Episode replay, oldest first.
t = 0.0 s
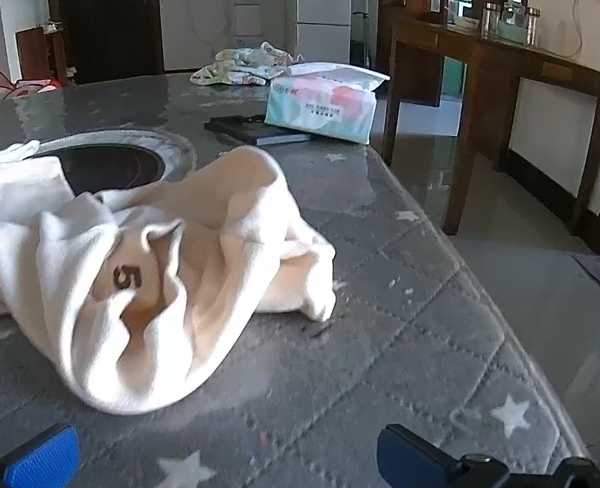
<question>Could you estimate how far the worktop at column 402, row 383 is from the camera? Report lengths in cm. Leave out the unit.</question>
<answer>21.5</answer>
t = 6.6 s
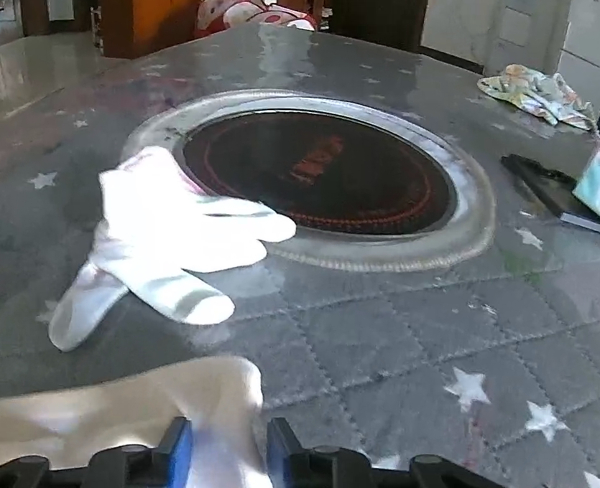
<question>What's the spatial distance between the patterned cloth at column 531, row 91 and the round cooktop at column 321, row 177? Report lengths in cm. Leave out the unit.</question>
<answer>53.5</answer>
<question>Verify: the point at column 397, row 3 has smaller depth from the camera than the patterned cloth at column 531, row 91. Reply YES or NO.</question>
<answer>NO</answer>
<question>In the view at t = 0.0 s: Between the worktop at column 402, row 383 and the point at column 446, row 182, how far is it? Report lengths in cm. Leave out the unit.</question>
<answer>221.4</answer>
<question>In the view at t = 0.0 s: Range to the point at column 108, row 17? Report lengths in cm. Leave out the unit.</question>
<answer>372.7</answer>
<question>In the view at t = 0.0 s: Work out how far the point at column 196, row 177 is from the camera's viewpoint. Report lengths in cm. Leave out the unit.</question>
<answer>33.6</answer>
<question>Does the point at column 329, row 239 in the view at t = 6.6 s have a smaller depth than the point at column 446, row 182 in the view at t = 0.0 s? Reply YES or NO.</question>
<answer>YES</answer>
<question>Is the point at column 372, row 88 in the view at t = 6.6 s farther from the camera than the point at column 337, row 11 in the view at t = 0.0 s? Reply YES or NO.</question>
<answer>NO</answer>
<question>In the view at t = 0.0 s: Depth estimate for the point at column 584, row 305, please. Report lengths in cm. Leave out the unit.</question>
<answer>145.8</answer>
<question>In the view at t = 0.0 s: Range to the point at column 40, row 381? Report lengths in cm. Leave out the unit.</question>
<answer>19.5</answer>
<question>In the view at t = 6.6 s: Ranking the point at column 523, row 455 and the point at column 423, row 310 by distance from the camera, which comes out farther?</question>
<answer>point at column 423, row 310</answer>
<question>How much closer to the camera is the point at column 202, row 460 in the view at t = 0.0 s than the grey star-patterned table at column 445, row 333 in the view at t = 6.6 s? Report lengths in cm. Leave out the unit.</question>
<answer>6.6</answer>
